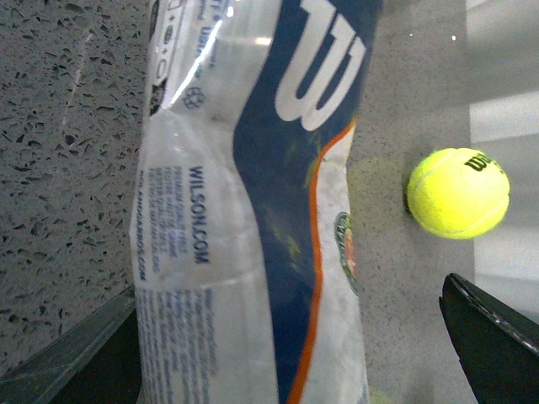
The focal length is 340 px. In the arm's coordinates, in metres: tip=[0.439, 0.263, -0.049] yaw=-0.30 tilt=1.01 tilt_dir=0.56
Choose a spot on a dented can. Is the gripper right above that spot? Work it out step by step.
Dented can: pixel (253, 211)
Spot straight below the gripper: (296, 281)
Offset right in the picture ≈ -0.030 m
Offset up in the picture ≈ 0.016 m
Picture right, in the arm's axes = (cos(yaw), sin(yaw)) = (cos(-0.30), sin(-0.30)) = (0.955, -0.296)
Picture up, in the arm's axes = (-sin(yaw), cos(yaw)) = (0.296, 0.955)
Move = offset right × picture right + offset up × picture up = -0.030 × (0.955, -0.296) + 0.016 × (0.296, 0.955) = (-0.024, 0.024) m
New position = tip + move = (0.439, 0.263) + (-0.024, 0.024) = (0.415, 0.287) m
Distance to move = √((-0.024)² + 0.024²) = 0.034 m
Lined up (within 0.02 m)? 0.034 ≥ 0.02, so no
